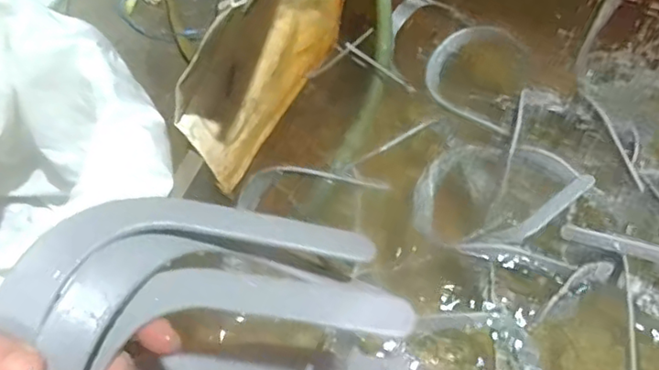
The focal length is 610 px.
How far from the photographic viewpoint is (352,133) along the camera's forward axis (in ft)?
2.76

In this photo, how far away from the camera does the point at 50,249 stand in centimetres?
28.7

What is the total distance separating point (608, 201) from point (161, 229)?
0.60m

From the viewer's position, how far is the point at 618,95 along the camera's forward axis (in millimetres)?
795

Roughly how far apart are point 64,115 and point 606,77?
0.69 m

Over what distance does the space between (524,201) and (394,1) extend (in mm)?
353

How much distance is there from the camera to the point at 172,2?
3.578 ft

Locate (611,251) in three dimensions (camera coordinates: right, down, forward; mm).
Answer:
(323, 76, 695)

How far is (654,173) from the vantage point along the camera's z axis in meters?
0.75

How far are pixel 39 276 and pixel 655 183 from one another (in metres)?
0.72

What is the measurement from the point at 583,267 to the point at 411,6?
0.43 m

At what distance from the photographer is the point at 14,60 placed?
680 millimetres

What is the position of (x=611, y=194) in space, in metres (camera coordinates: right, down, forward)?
(0.344, 0.012, 0.739)

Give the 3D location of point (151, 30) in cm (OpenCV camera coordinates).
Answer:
(-31.4, -27.2, 107.1)

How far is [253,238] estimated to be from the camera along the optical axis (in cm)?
32.1

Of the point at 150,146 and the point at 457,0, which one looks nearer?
the point at 150,146

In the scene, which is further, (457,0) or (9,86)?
(457,0)

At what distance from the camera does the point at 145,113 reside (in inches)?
24.77

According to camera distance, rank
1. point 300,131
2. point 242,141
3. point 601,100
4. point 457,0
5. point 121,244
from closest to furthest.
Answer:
point 121,244
point 242,141
point 601,100
point 300,131
point 457,0

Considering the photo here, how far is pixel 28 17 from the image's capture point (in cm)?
67.3

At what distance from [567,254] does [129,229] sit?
55.6 centimetres

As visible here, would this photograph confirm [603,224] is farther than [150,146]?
Yes

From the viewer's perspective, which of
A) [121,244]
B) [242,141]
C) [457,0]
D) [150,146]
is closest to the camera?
[121,244]
